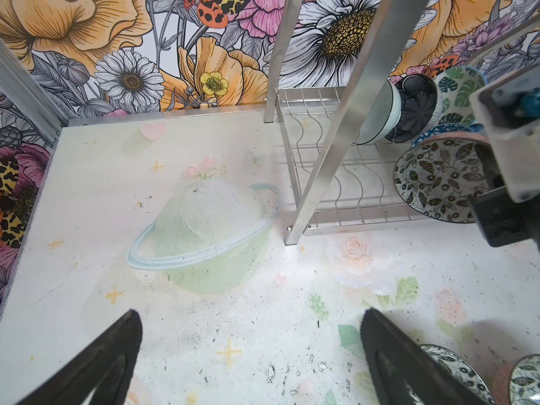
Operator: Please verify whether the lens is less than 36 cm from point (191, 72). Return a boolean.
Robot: False
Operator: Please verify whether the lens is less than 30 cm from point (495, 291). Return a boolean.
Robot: False
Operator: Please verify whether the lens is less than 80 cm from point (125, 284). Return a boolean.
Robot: True
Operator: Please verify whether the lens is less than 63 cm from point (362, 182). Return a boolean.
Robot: True
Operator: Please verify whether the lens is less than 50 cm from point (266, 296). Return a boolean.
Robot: True
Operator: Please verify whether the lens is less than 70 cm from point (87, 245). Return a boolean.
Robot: True
